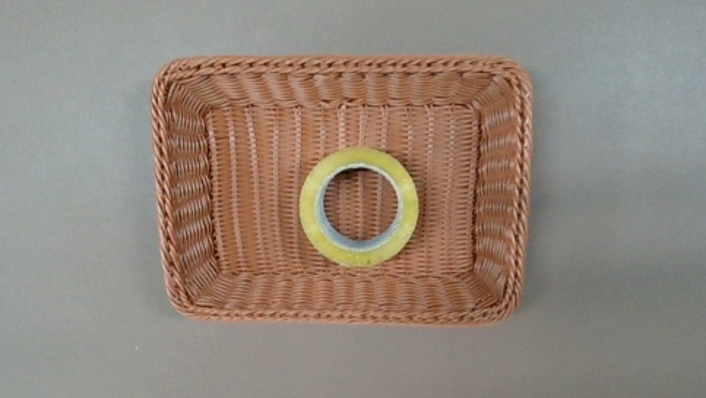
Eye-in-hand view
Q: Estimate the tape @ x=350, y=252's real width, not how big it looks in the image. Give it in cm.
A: Around 11.1cm, I'd say.
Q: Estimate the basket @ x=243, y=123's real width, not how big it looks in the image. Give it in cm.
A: Around 24.2cm, I'd say.
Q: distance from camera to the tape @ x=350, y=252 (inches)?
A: I'd estimate 21.6in.
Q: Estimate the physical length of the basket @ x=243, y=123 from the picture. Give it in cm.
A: About 34.5cm.
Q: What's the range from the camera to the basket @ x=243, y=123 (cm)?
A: I'd say 57.2cm.
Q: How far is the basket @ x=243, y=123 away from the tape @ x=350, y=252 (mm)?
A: That's roughly 171mm.
